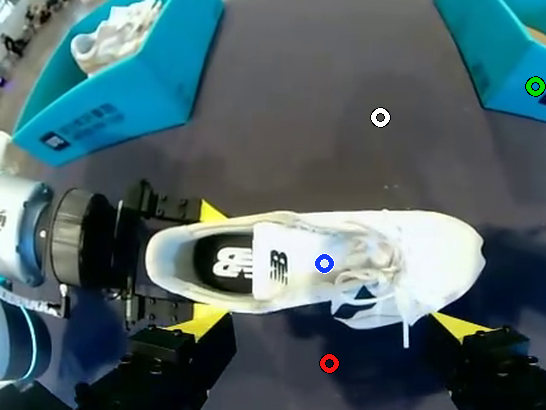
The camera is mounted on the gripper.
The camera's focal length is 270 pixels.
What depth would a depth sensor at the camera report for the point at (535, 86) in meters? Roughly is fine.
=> 0.18 metres
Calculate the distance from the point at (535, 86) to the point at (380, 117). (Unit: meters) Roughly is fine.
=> 0.22 metres
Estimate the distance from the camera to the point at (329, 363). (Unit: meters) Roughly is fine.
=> 0.23 metres
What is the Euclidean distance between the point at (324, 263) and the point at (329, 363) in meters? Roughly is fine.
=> 0.14 metres
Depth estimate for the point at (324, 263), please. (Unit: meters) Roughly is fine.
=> 0.17 metres
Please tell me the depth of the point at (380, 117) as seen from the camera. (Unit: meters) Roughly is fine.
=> 0.29 metres
